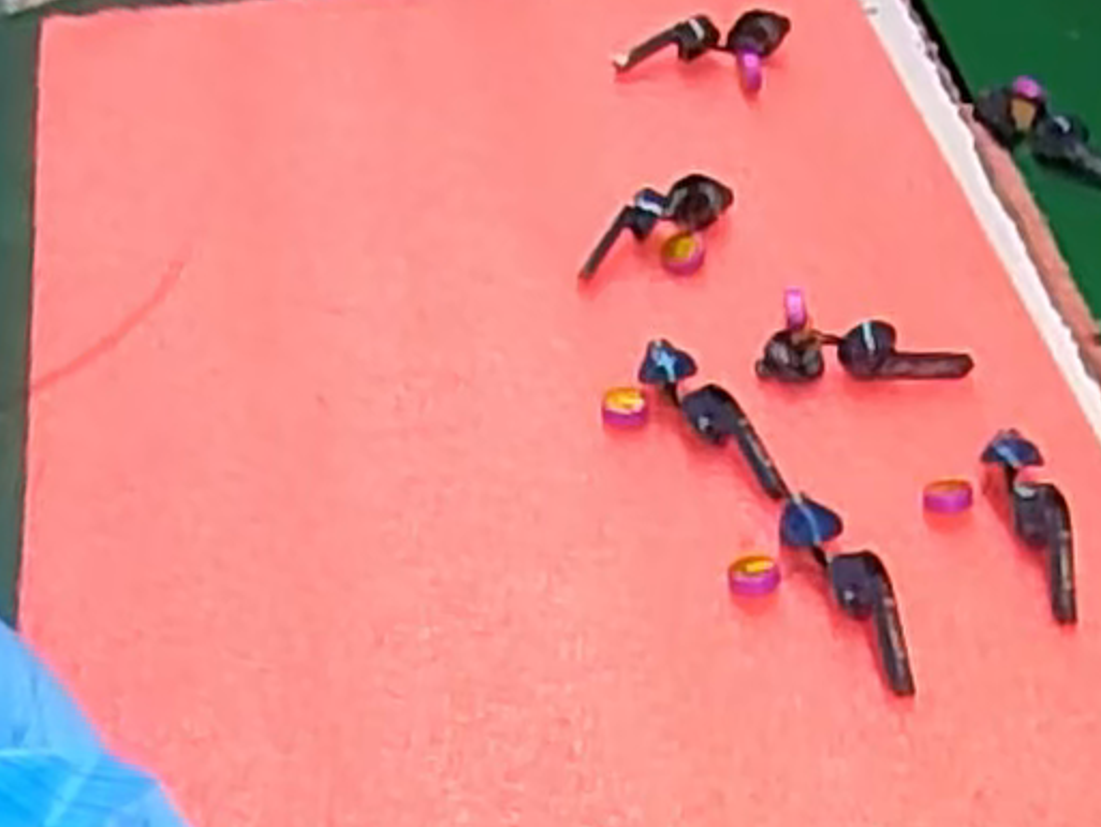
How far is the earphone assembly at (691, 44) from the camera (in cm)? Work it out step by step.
Endpoints: (616, 57), (764, 76)
Real size ~ 4.7 cm
Size in pixels = sqrt((764 - 616)**2 + (76 - 57)**2) = 149 px
Focal length ~ 1580 px
Distance from the camera = focal length * real size / size in pixels = 1580 * 4.7 / 149 = 49.8 cm
